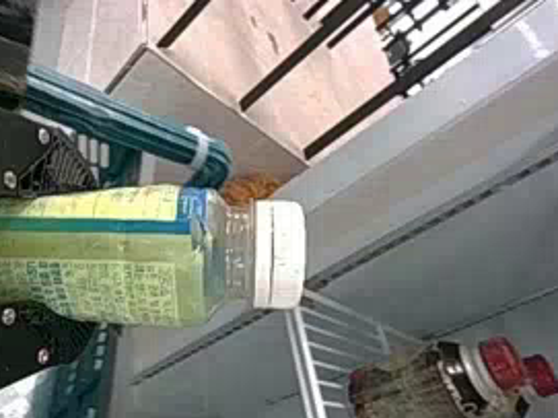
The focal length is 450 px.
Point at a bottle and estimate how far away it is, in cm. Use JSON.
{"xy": [136, 254], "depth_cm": 14.7}
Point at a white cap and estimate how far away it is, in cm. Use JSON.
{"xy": [279, 217], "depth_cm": 16.2}
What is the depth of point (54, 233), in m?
0.149
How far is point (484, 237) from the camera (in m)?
0.402
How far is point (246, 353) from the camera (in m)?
0.544
